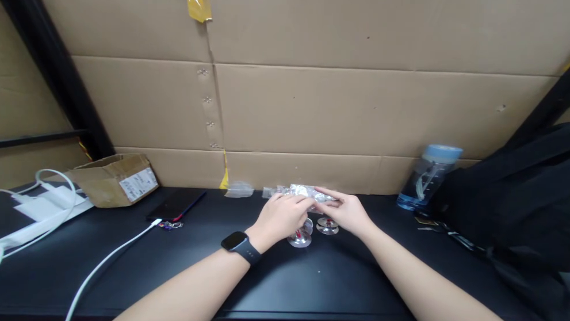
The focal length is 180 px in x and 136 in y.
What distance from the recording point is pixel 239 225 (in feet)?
1.348

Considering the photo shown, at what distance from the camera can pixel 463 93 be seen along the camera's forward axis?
466 mm

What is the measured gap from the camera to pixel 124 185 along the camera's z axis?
17.70 inches

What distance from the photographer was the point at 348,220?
1.106 ft

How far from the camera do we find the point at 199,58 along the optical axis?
42.3 centimetres

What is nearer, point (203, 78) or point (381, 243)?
point (381, 243)

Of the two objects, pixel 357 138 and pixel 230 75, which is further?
pixel 357 138

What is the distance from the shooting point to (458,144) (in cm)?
52.3

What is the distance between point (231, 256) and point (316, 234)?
0.221 metres

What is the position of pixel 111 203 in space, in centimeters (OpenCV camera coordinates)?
(-44.4, 14.6, 44.9)

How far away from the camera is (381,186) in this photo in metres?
0.596

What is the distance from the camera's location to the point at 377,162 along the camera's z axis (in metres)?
0.549

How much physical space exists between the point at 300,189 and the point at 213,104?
1.155ft

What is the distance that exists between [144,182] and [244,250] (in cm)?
43.4

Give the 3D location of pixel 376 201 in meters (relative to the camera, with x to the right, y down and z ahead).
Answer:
(0.299, 0.176, 0.575)

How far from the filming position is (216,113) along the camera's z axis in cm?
47.9

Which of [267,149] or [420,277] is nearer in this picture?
[420,277]

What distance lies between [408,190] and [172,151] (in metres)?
0.714

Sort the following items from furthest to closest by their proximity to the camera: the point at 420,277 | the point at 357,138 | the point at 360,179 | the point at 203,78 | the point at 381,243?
the point at 360,179, the point at 357,138, the point at 203,78, the point at 381,243, the point at 420,277

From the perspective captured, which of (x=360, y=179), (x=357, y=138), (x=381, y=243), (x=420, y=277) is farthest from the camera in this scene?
(x=360, y=179)

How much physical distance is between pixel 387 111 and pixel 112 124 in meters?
0.736

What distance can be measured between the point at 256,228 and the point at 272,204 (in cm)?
6.4

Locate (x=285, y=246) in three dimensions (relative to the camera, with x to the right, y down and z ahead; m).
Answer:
(0.001, 0.235, 0.355)
